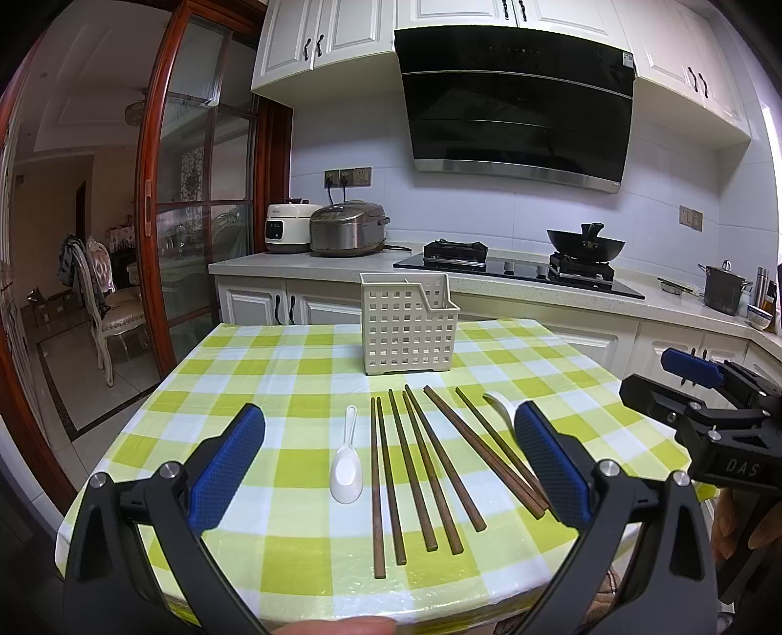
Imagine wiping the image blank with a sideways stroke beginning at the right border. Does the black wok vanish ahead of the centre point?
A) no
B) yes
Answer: B
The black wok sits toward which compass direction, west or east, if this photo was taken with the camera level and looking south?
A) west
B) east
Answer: A
